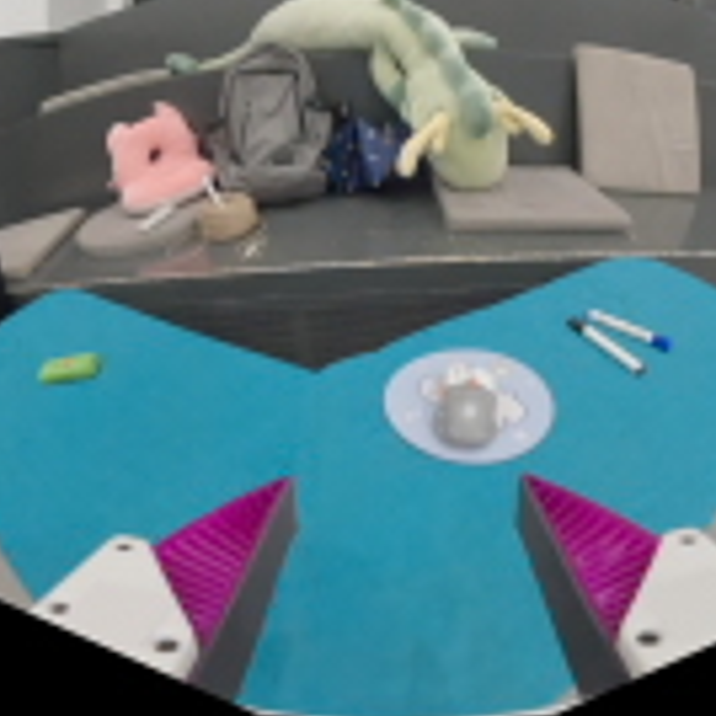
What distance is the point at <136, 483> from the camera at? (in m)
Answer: 0.474
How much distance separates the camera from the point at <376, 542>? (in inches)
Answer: 16.0
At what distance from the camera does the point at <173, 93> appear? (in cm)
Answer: 118.0
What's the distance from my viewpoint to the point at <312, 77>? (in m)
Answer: 1.129
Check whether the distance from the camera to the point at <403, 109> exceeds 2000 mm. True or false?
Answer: False
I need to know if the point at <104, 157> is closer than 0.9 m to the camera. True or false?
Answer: False
